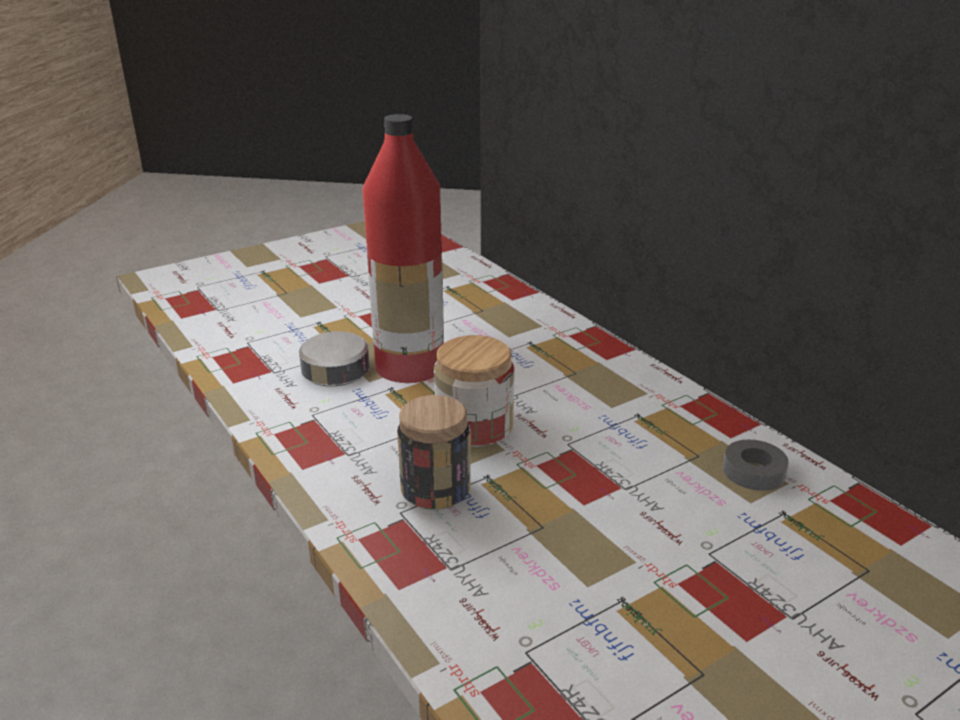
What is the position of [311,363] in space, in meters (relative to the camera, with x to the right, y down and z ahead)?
(-0.202, 0.004, 1.047)

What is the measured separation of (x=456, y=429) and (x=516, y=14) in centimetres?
88.3

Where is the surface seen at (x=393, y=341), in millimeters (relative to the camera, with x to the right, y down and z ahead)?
(-103, -22, 1041)

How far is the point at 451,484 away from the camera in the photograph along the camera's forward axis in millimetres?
843

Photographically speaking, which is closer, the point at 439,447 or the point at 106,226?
the point at 439,447

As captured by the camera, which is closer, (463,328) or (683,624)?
(683,624)

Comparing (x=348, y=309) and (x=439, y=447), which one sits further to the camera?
(x=348, y=309)

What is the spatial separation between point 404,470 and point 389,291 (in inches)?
9.81

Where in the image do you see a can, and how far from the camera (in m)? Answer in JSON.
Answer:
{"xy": [334, 358], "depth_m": 1.050}

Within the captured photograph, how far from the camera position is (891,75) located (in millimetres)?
927

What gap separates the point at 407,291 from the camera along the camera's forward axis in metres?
1.01

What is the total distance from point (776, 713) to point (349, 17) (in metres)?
4.05

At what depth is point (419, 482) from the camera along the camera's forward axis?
83.9cm

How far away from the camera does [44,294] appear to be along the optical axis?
3399 millimetres

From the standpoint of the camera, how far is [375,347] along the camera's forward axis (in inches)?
42.16

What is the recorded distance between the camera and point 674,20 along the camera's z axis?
1.16 metres

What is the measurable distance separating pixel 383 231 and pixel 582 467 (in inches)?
13.34

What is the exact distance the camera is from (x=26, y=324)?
3.18 metres
